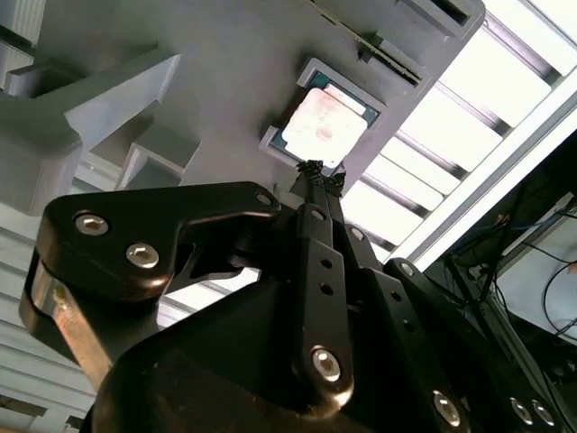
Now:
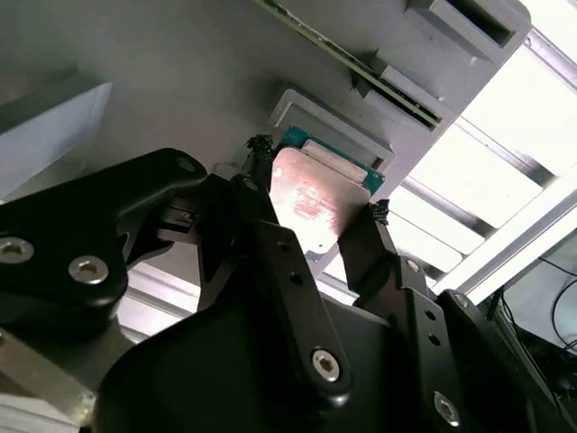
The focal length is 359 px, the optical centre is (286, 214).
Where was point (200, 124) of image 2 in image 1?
[246, 86]
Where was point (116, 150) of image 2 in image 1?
[181, 106]
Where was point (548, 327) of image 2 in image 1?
[540, 314]
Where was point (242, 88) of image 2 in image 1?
[278, 59]
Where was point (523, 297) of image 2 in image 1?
[516, 284]
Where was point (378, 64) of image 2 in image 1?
[377, 40]
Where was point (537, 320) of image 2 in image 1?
[530, 307]
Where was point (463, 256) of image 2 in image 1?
[444, 197]
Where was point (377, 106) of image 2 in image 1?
[376, 70]
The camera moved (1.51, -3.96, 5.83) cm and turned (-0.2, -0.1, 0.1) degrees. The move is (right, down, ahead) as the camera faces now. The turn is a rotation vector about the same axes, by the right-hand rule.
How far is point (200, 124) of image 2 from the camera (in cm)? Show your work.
Same point in image 1: (246, 86)
Lens distortion: small
Corrected for the turn = (246, 86) rotated by (0.2, 0.1, -0.1) degrees = (246, 85)
Disparity in x = 246 − 200 = 46 px
Pixels from centre = 246 − 286 = -40 px
Depth = (focal length × move right − pixels from centre × move ahead) ÷ disparity = (359 × 1.51 − (-40) × 5.83) ÷ 46 = (542.09 − (-233.2)) ÷ 46 = 775.29 ÷ 46 = 16.9 cm
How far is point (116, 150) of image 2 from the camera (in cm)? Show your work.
Same point in image 1: (181, 106)
Lens distortion: small
Corrected for the turn = (181, 106) rotated by (0.2, 0.1, -0.1) degrees = (181, 105)
Disparity in x = 181 − 116 = 65 px
Pixels from centre = 181 − 286 = -105 px
Depth = (focal length × move right − pixels from centre × move ahead) ÷ disparity = (359 × 1.51 − (-105) × 5.83) ÷ 65 = (542.09 − (-612.15)) ÷ 65 = 1154.24 ÷ 65 = 17.8 cm
